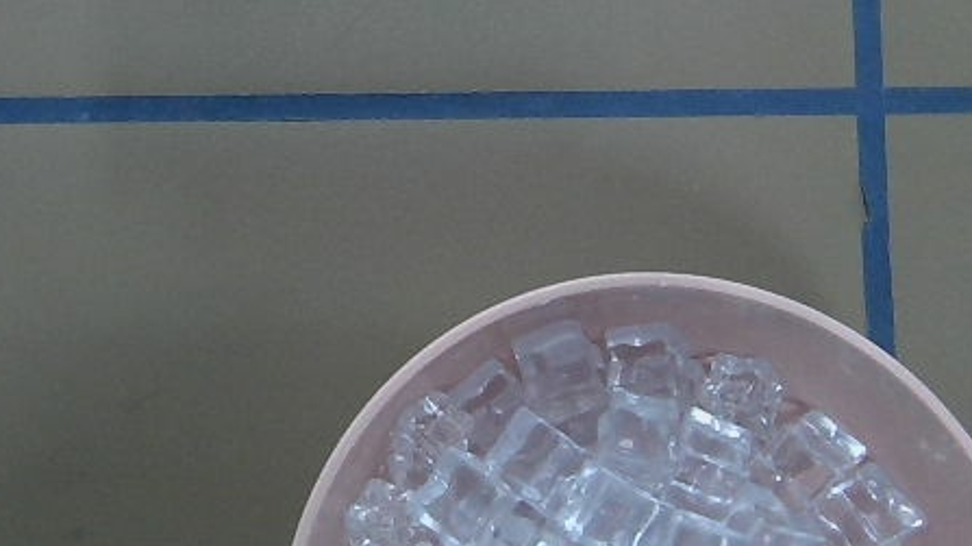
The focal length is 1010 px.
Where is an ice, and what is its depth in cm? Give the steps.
Pixel: (873, 518)
Endpoints: (839, 539), (899, 489)
Size in the image = sqrt((899 - 839)^2 + (539 - 489)^2) = 78 px
Physical size ≈ 2.3 cm
Depth = focal length * physical size / size in the image = 1010 * 2.3 / 78 = 29.8 cm
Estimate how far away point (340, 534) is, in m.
0.30
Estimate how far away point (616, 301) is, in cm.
28.9
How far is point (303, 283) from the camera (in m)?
0.37
